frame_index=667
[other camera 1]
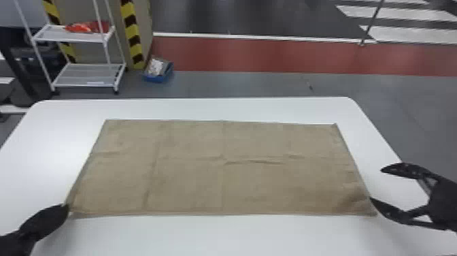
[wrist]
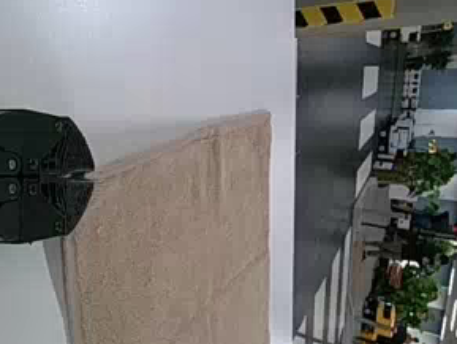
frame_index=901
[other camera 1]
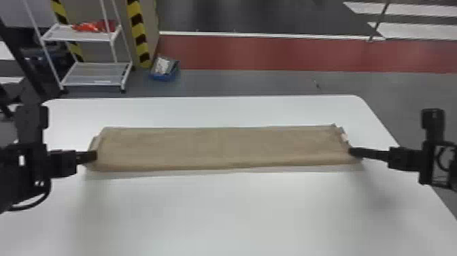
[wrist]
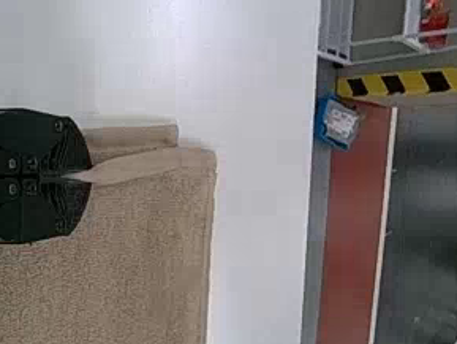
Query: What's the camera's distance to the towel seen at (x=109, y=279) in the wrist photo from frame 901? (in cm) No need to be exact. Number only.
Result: 23
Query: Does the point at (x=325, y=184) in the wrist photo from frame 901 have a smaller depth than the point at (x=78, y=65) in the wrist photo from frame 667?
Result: nope
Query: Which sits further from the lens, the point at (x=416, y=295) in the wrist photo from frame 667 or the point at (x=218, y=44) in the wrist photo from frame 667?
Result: point at (x=416, y=295) in the wrist photo from frame 667
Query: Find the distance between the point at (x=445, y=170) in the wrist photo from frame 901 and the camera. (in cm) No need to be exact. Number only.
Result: 381
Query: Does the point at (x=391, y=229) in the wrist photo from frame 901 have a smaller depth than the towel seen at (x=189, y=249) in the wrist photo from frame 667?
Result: nope
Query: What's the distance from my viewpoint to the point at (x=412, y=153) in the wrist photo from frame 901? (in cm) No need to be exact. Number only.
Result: 305
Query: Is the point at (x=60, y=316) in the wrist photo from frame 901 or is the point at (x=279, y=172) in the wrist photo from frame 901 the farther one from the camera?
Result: point at (x=279, y=172) in the wrist photo from frame 901
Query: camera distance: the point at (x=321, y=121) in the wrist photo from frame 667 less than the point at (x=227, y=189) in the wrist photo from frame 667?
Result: nope
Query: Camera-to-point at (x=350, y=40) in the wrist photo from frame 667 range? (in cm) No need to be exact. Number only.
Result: 493
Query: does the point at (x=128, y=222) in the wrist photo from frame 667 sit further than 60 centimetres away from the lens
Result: nope
